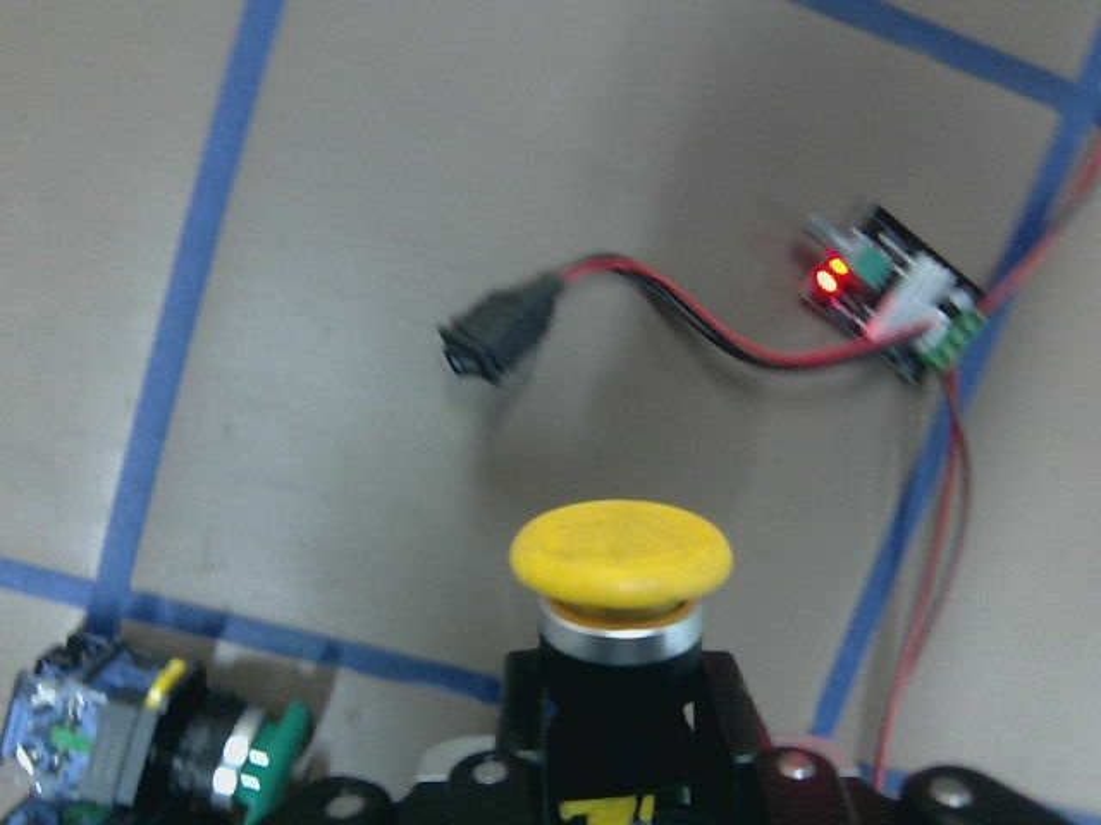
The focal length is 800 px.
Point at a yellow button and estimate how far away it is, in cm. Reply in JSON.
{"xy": [590, 554], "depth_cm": 14.0}
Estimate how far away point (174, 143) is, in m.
0.224
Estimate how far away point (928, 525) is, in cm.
26.8
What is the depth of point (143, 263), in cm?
22.8
